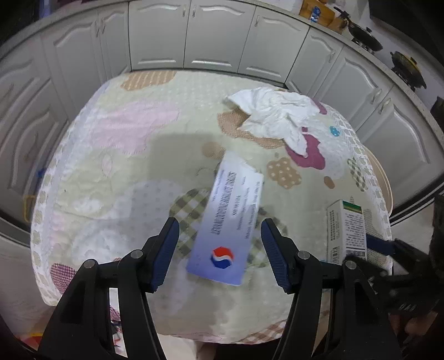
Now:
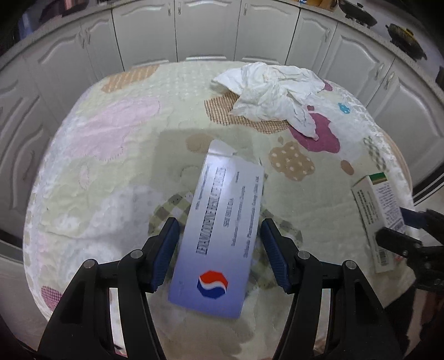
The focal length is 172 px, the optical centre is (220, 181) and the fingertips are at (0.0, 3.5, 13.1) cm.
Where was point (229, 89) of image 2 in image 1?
[240, 107]
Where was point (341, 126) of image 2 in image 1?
[329, 147]
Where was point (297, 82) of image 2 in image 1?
[297, 106]
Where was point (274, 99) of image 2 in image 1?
[275, 120]
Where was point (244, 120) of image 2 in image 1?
[249, 135]
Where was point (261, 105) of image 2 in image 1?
[265, 125]
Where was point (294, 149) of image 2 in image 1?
[287, 163]
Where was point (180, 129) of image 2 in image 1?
[196, 136]
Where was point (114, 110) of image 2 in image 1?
[135, 109]
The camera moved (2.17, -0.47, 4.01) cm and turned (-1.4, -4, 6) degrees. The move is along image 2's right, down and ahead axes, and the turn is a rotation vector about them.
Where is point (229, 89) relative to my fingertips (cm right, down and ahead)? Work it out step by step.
Match in image 1: (240, 107)
Lens distortion: significant, but it mostly cancels in the depth
With the camera's turn undone = (240, 107) rotated by (1.4, 4, -6) degrees = (244, 99)
Parallax in x = 244 - 229 = 15 px
Pixels from centre = 244 - 220 = 24 px
Depth = (focal length * move right - pixels from centre * move ahead) / parallax = (172 * 2.17 - 24 * 4.01) / 15 = (373.24 - 96.24) / 15 = 277 / 15 = 18.5 cm
Right of the camera: about 1.2 cm
Down from the camera: about -11.1 cm
From the fingertips = (right, down, depth) - fingertips = (1.2, -11.1, 18.5) - (0.0, 3.5, 13.1) = (1.2, -14.6, 5.4) cm
Would the fingertips close on that exact spot? no
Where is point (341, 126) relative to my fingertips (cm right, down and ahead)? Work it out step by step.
Match in image 1: (329, 147)
Lens distortion: too large to triangulate
Depth by eye: about 20.9 cm
Right of the camera: about 19.1 cm
Down from the camera: about -8.6 cm
From the fingertips = (right, down, depth) - fingertips = (19.1, -8.6, 20.9) - (0.0, 3.5, 13.1) = (19.1, -12.1, 7.8) cm
Would the fingertips close on that exact spot? no
